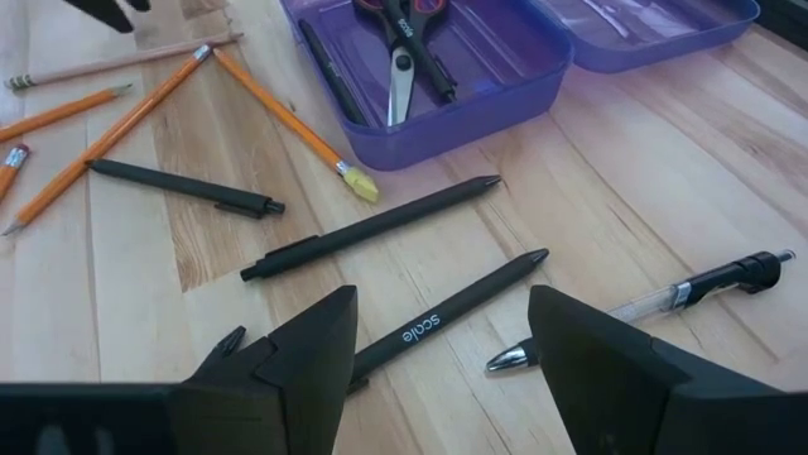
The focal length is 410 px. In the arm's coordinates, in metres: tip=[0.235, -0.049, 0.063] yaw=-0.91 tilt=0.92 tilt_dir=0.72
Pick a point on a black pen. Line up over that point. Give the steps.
Black pen: pixel (309, 248)
Spot straight below the gripper: (447, 372)
Gap right in the image: about -0.067 m
Gap up in the image: about 0.061 m
Image right, in the arm's axes = (cos(yaw), sin(yaw)) = (cos(-0.91), sin(-0.91)) = (0.614, -0.790)
Image up, in the arm's axes = (-sin(yaw), cos(yaw)) = (0.790, 0.614)
Move = gap right * image right + gap up * image up = -0.067 * (0.614, -0.790) + 0.061 * (0.790, 0.614) = (0.007, 0.090) m
New position = tip + move = (0.235, -0.049) + (0.007, 0.090) = (0.242, 0.041) m
Distance to move = sqrt(0.007^2 + 0.090^2) = 0.090 m
Lined up before moving (within 0.02 m)? 0.090 >= 0.02, so no
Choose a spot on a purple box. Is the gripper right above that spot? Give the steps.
Purple box: pixel (506, 43)
Spot straight below the gripper: (447, 372)
Gap right in the image: about 0.053 m
Gap up in the image: about 0.216 m
Image right, in the arm's axes = (cos(yaw), sin(yaw)) = (cos(-0.91), sin(-0.91)) = (0.614, -0.790)
Image up, in the arm's axes = (-sin(yaw), cos(yaw)) = (0.790, 0.614)
Move = gap right * image right + gap up * image up = 0.053 * (0.614, -0.790) + 0.216 * (0.790, 0.614) = (0.203, 0.091) m
New position = tip + move = (0.235, -0.049) + (0.203, 0.091) = (0.438, 0.042) m
Distance to move = sqrt(0.203^2 + 0.091^2) = 0.222 m
Lined up (within 0.02 m)? 0.222 >= 0.02, so no
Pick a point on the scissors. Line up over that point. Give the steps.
Scissors: pixel (402, 70)
Spot straight below the gripper: (447, 372)
Gap right in the image: about -0.020 m
Gap up in the image: about 0.197 m
Image right, in the arm's axes = (cos(yaw), sin(yaw)) = (cos(-0.91), sin(-0.91)) = (0.614, -0.790)
Image up, in the arm's axes = (-sin(yaw), cos(yaw)) = (0.790, 0.614)
Move = gap right * image right + gap up * image up = -0.020 * (0.614, -0.790) + 0.197 * (0.790, 0.614) = (0.143, 0.137) m
New position = tip + move = (0.235, -0.049) + (0.143, 0.137) = (0.378, 0.088) m
Distance to move = sqrt(0.143^2 + 0.137^2) = 0.198 m
Lined up before moving (within 0.02 m)? 0.198 >= 0.02, so no
